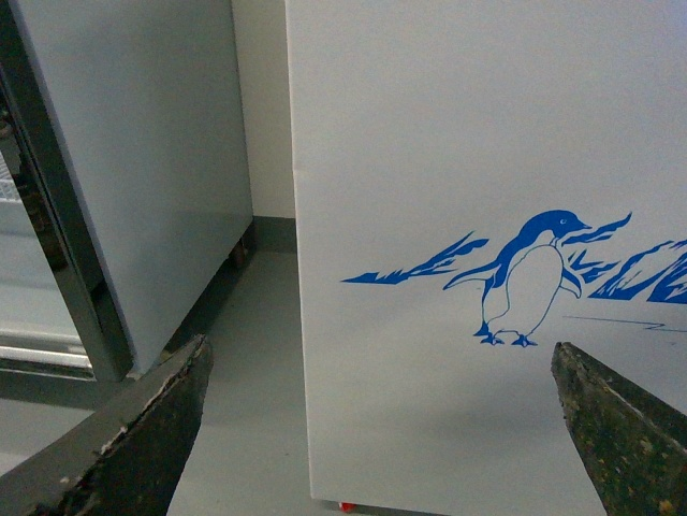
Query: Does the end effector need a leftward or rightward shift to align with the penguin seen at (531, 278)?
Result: right
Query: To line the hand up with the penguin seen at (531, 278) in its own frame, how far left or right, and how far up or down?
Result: right by 0.136 meters, then down by 0.104 meters
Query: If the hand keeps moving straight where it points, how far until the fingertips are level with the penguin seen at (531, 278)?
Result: about 0.200 meters
